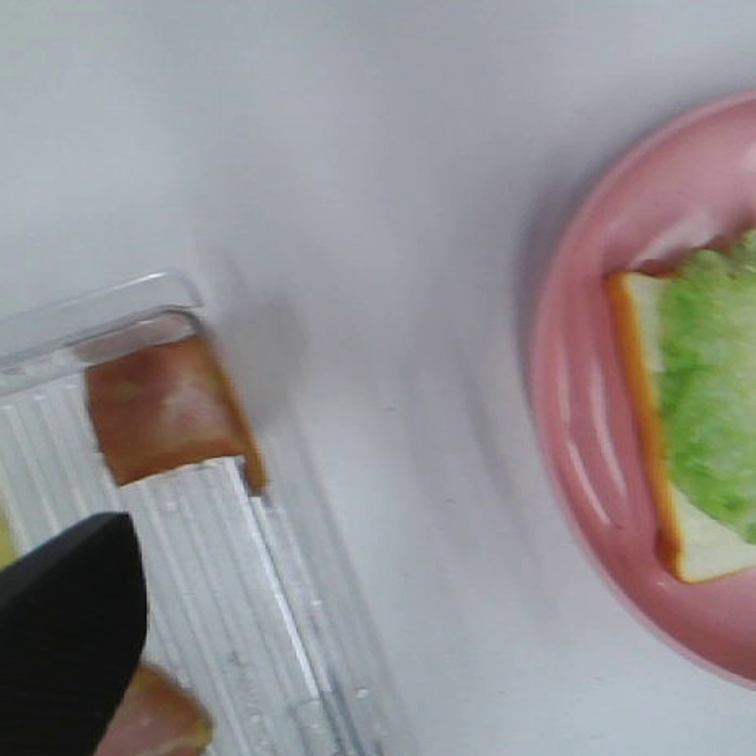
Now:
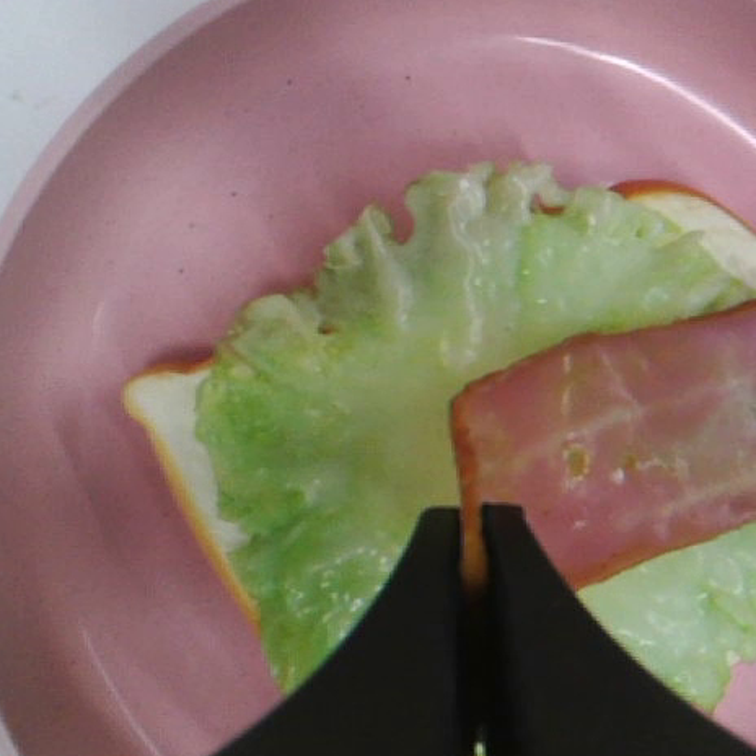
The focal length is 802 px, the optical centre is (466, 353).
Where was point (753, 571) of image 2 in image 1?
out of view
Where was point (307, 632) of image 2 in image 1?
[683, 428]
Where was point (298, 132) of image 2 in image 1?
[730, 170]
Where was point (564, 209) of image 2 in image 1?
out of view
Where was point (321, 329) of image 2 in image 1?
[730, 275]
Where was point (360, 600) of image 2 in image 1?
[714, 420]
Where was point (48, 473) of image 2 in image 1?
[561, 310]
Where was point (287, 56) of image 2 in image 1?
[745, 130]
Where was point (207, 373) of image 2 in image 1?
[669, 280]
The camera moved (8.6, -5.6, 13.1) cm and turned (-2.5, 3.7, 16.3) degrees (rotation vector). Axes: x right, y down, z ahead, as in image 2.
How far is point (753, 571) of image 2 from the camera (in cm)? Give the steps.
Match in image 1: out of view, so can't triangulate
Estimated depth ≈ 16.0 cm
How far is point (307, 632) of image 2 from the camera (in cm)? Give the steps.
Match in image 1: (683, 428)
Lens distortion: small
With the camera's turn undone = (683, 428) rotated by (2.5, -3.7, -16.3) degrees = (636, 337)
Disparity in x = 636 − 307 = 329 px
Pixels from centre = 636 − 466 = 170 px
Depth = (focal length × move right − pixels from centre × move ahead) / disparity = (802 × 8.6 − 170 × 13.1) / 329 = (6897.2 − 2227) / 329 = 4670.2 / 329 = 14.2 cm
